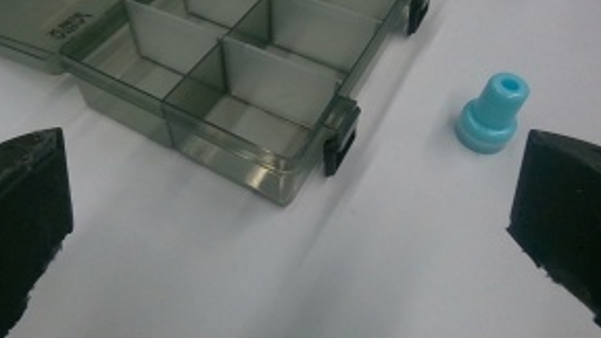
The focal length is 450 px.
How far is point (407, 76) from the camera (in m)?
0.263
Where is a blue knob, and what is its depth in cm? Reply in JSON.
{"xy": [489, 122], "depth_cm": 21.5}
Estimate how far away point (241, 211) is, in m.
0.211
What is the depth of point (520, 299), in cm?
18.4
